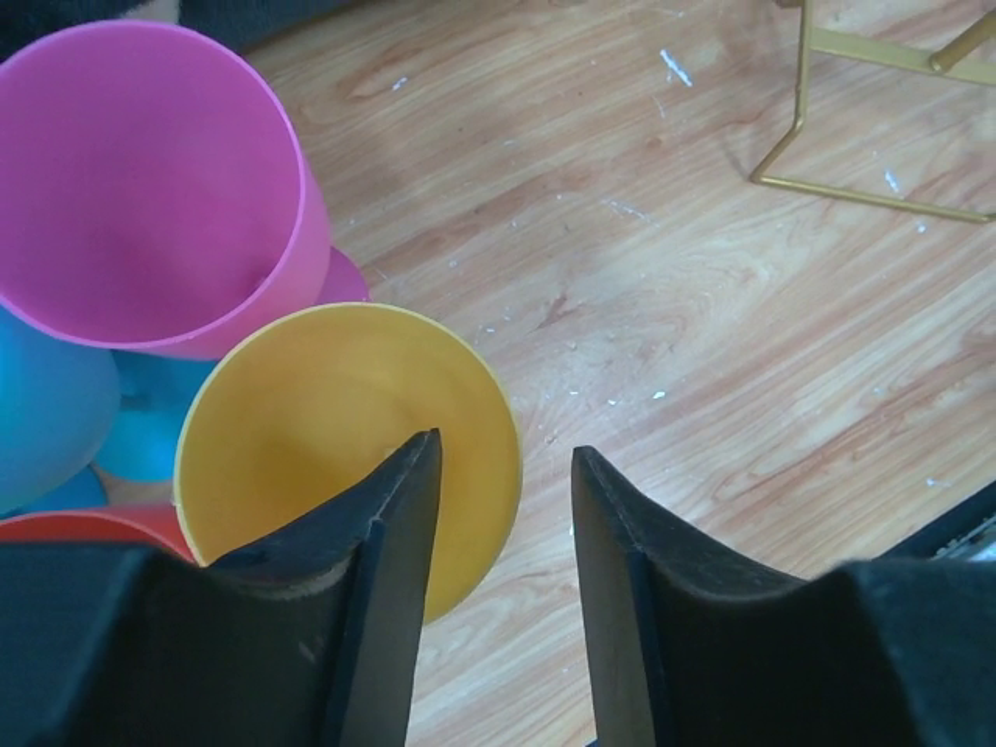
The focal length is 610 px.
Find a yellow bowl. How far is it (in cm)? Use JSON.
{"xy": [333, 385], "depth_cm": 17.6}
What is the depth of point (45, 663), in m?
0.030
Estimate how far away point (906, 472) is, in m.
0.338
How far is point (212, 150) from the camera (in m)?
0.198
